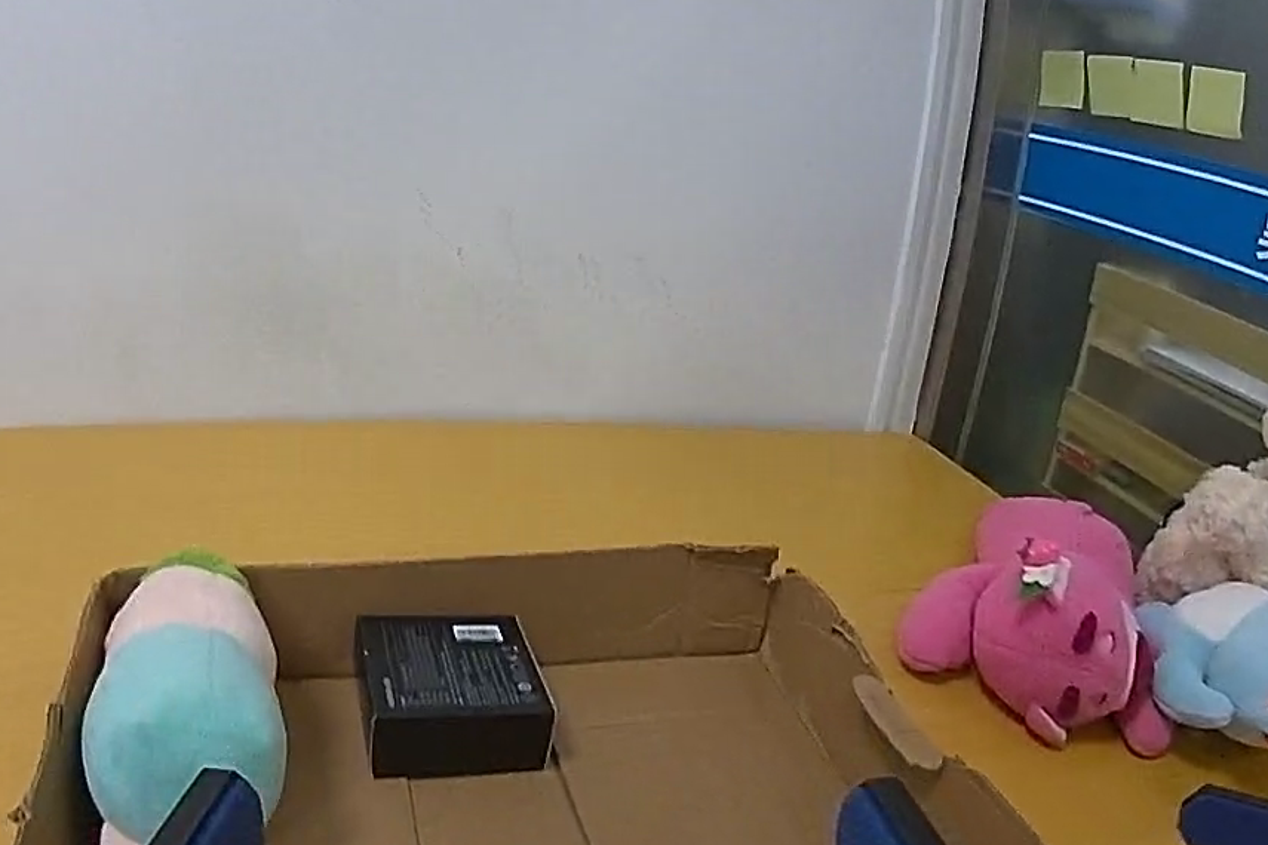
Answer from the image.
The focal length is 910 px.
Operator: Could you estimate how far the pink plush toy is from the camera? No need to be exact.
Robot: Around 54 cm
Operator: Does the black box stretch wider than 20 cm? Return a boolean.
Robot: False
